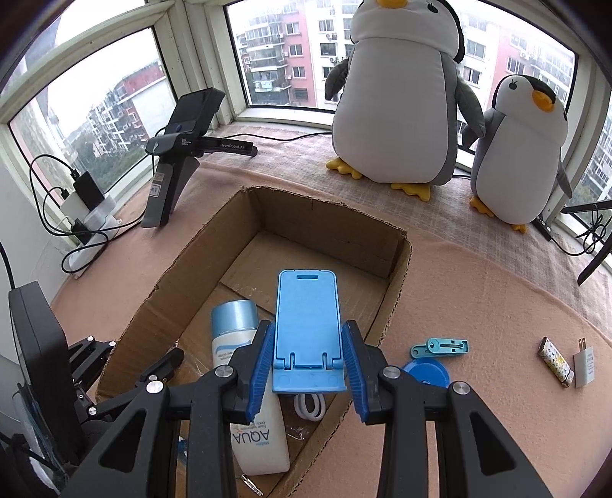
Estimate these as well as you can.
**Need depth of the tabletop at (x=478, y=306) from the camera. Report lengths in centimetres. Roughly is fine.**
19 centimetres

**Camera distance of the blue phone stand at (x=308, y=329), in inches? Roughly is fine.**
5 inches

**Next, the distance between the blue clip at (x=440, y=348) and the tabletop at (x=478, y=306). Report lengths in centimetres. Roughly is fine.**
8 centimetres

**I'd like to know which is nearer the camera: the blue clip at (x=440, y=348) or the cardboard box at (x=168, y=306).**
the blue clip

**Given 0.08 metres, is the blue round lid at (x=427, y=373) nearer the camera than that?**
no

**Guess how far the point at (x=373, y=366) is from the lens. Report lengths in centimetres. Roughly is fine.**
8 centimetres

